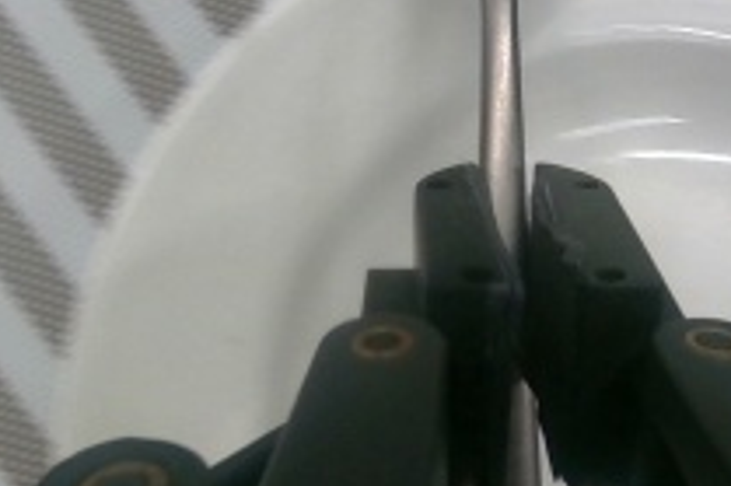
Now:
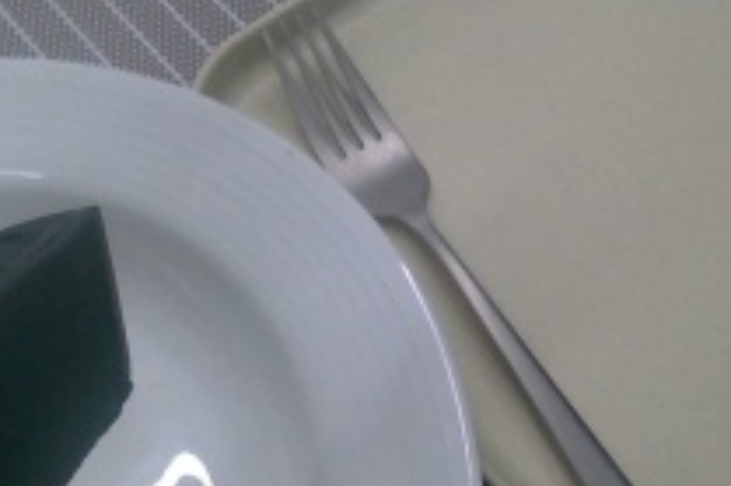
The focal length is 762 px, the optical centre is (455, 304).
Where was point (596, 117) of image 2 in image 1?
out of view
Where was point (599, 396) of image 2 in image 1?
out of view
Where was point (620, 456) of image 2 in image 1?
out of view
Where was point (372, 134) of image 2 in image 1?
out of view
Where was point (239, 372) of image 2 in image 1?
out of view
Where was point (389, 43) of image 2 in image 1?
out of view
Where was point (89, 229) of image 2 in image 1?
on the gripper
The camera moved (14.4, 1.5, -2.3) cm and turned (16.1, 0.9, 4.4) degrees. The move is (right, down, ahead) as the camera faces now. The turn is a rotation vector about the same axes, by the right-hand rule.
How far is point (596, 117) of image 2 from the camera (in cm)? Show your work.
In image 1: out of view, so can't triangulate
Depth ≈ 22.3 cm
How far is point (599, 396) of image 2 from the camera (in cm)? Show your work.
In image 1: out of view, so can't triangulate
Depth ≈ 19.2 cm
